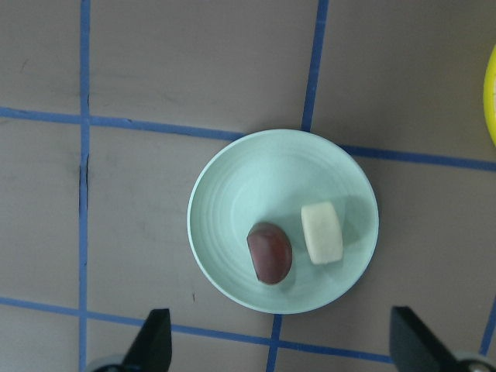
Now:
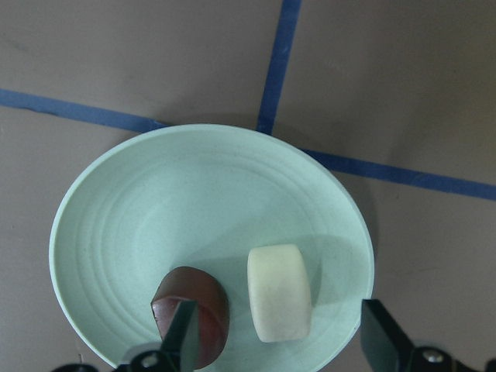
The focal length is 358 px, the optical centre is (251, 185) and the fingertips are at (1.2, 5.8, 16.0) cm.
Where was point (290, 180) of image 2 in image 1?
[322, 161]
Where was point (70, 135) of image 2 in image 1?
[197, 145]
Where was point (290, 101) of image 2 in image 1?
[318, 116]
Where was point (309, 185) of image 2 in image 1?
[334, 164]
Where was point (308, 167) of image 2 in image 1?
[333, 152]
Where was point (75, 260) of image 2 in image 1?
[199, 220]
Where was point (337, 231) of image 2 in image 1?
[354, 192]
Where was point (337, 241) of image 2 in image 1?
[354, 199]
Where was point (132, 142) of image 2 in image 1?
[233, 144]
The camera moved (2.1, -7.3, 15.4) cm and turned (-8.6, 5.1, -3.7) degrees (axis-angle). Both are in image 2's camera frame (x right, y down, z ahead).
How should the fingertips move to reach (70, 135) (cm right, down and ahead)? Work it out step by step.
Match in image 1: (197, 145)
Lens distortion: small
With the camera's turn undone = (197, 145) rotated by (8.6, -5.1, 3.7) degrees = (166, 83)
Parallax in x = 166 - 70 = 96 px
Pixels from centre = 166 - 251 = -85 px
Depth = (focal length * move right - pixels from centre * move ahead) / parallax = (358 * 2.1 - (-85) * 15.4) / 96 = (751.8 - (-1309)) / 96 = 2060.8 / 96 = 21.5 cm
Right of the camera = (x - centre x) * depth / focal length = (70 - 251) * 21.5 / 358 = -10.9 cm
Down from the camera = (y - centre y) * depth / focal length = (135 - 185) * 21.5 / 358 = -3.0 cm
Offset = (right, down, depth) - fingertips = (-10.9, -3.0, 21.5) - (1.2, 5.8, 16.0) = (-12.1, -8.8, 5.5) cm
Between the fingers? no
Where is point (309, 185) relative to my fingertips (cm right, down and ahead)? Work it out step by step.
Match in image 1: (334, 164)
Lens distortion: small
With the camera's turn undone = (334, 164) rotated by (8.6, -5.1, 3.7) degrees = (305, 114)
Parallax in y = 114 - 185 = -71 px
Pixels from centre = 114 - 185 = -71 px
Depth = (focal length * move down - pixels from centre * move ahead) / parallax = (358 * (-7.3) - (-71) * 15.4) / (-71) = (-2613.4 - (-1093.4)) / (-71) = -1520 / (-71) = 21.4 cm
Right of the camera = (x - centre x) * depth / focal length = (309 - 251) * 21.4 / 358 = 3.5 cm
Down from the camera = (y - centre y) * depth / focal length = (185 - 185) * 21.4 / 358 = 0.0 cm
Offset = (right, down, depth) - fingertips = (3.5, 0.0, 21.4) - (1.2, 5.8, 16.0) = (2.3, -5.8, 5.4) cm
Between the fingers? no
